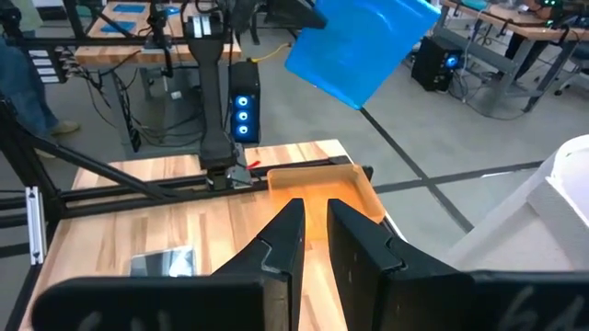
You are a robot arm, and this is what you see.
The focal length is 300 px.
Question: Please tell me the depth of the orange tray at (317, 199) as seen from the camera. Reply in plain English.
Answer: 0.79m, roughly.

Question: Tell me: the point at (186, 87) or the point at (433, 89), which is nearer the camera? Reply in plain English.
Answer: The point at (186, 87) is closer to the camera.

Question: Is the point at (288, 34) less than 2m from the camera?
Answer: no

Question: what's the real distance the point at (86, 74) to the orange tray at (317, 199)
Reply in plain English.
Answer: Best guess: 1.45m.

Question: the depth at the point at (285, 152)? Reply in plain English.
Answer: It's about 0.94m away.

